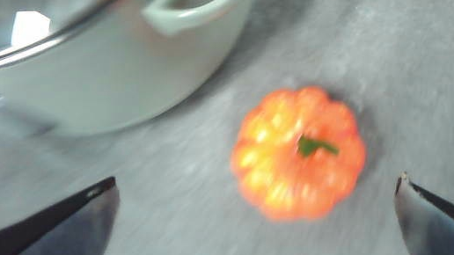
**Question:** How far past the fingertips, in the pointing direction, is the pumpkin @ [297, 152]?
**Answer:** 0.092 m

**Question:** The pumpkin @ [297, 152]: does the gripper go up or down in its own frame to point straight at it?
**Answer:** down

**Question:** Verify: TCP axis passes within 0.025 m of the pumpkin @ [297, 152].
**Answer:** nope

